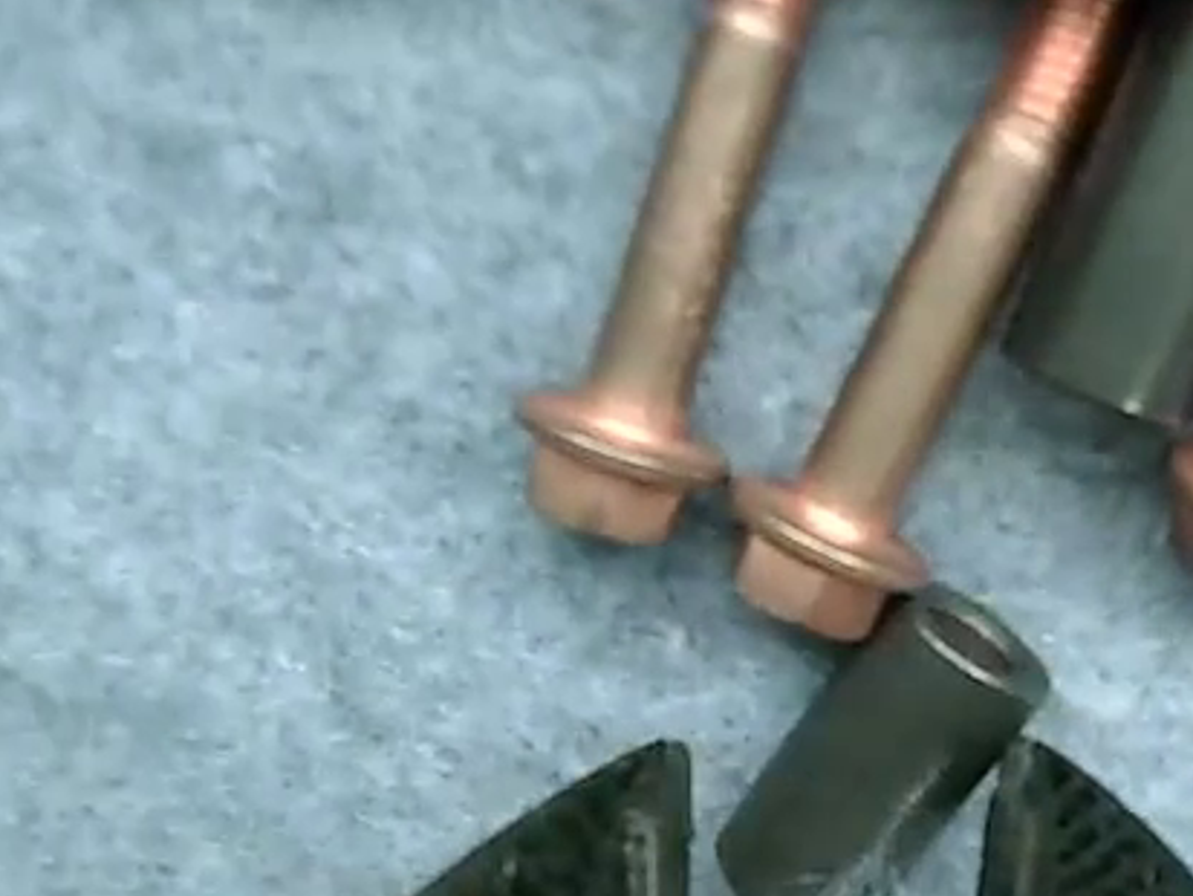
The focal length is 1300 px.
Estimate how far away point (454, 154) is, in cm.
12.3
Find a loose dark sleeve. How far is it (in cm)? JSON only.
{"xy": [882, 747], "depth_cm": 11.3}
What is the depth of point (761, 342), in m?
0.124
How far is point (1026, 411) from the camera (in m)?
0.123
